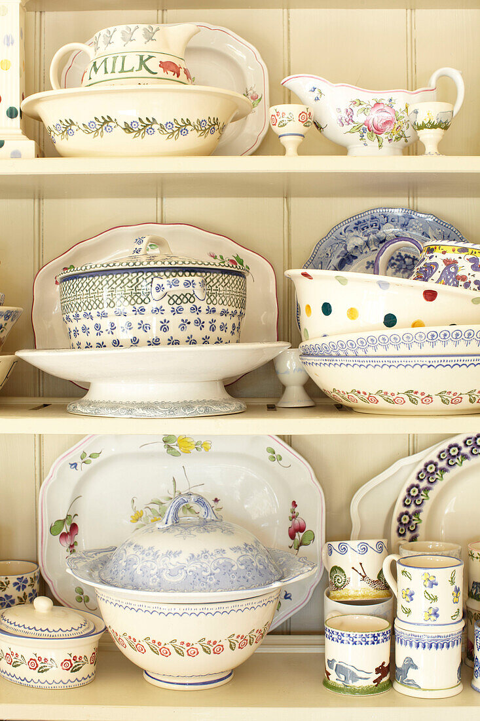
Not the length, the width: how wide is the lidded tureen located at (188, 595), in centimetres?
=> 26.4 centimetres
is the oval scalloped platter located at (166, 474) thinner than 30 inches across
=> yes
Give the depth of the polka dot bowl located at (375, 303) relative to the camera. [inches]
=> 50.1 inches
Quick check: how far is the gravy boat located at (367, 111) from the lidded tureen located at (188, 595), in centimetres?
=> 62.4 centimetres
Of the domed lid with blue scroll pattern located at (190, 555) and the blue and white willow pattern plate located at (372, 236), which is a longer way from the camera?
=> the blue and white willow pattern plate
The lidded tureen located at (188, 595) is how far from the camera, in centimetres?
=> 128.1 centimetres
